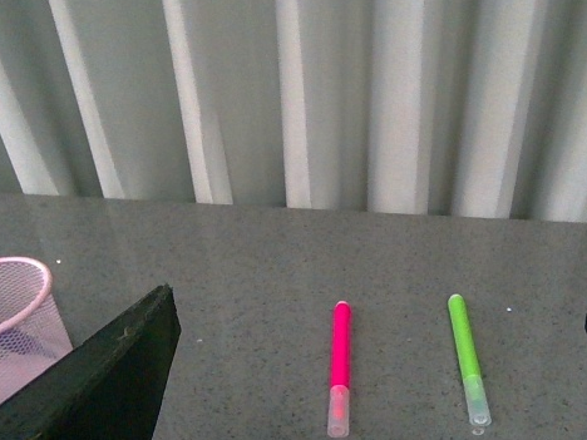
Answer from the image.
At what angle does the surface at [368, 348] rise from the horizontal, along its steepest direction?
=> About 0°
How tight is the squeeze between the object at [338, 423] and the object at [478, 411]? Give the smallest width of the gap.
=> About 3.6 inches
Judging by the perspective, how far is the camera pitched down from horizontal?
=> About 32°
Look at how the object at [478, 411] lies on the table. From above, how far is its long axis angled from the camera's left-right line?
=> About 84°
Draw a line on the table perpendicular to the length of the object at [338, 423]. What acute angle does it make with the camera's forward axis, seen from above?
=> About 83°
